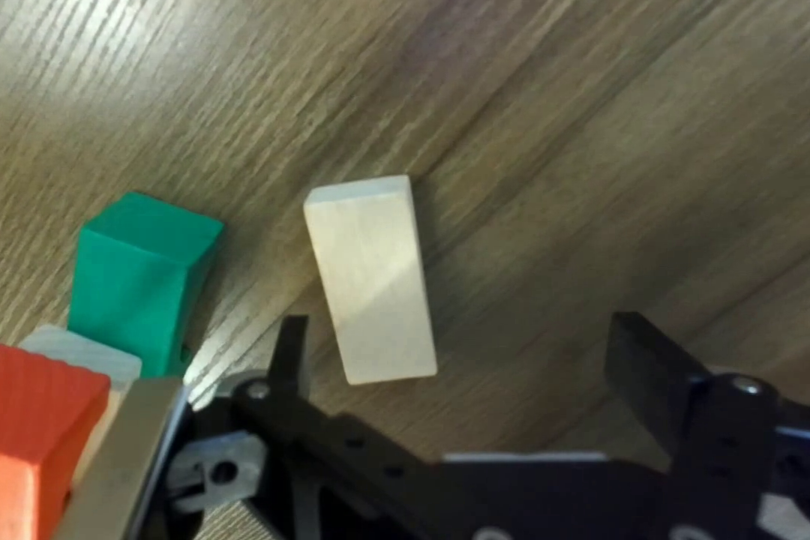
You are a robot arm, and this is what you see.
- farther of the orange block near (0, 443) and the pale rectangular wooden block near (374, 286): The pale rectangular wooden block.
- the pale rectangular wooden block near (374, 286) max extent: 6.1 cm.
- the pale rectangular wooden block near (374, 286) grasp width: 2.8 cm.
